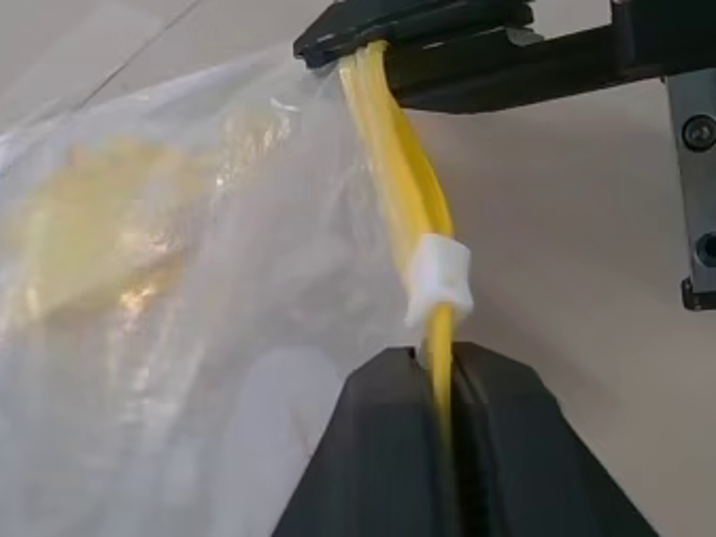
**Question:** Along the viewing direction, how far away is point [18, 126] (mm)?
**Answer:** about 249mm

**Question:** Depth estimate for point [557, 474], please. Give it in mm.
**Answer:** about 69mm

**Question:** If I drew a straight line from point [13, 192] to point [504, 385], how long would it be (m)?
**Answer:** about 0.183m

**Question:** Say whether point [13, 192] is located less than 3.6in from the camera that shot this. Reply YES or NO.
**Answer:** NO

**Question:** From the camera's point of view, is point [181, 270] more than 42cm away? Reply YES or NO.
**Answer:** NO

